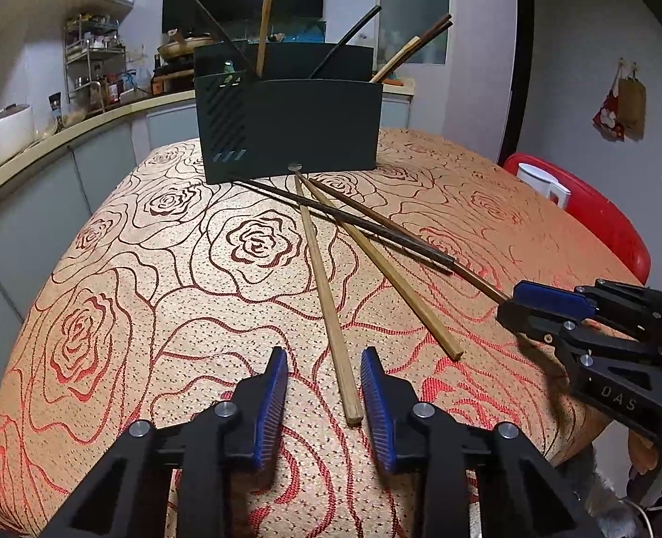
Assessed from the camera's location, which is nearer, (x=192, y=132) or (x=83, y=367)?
(x=83, y=367)

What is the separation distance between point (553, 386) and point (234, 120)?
35.0cm

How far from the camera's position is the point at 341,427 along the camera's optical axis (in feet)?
0.343

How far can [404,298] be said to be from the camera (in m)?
0.167

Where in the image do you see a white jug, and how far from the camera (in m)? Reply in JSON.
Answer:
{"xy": [544, 187], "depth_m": 0.601}

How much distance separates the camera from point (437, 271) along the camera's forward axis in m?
0.190

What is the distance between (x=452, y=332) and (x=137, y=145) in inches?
51.53

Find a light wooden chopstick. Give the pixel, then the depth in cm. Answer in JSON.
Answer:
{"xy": [326, 299], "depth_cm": 16.0}

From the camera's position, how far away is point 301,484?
84 millimetres

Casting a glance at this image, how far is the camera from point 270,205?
10.07 inches

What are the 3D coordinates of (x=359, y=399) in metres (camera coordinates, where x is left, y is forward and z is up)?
(-0.013, 0.114, -0.056)

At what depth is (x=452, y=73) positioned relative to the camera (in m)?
0.772

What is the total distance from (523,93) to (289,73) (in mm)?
2374

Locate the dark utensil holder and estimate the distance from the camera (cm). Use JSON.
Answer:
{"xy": [289, 126], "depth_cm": 28.6}

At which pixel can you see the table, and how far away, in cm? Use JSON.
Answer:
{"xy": [135, 303], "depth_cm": 15.0}

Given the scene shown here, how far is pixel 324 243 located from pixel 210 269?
82mm

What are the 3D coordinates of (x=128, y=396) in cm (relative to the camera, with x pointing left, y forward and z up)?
(9.8, 10.3, -6.0)

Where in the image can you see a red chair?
(600, 210)

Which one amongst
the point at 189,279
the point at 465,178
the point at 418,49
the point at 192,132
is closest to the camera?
the point at 189,279

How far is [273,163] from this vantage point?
30.9 centimetres

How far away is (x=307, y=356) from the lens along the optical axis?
132 mm

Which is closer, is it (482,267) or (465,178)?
(482,267)
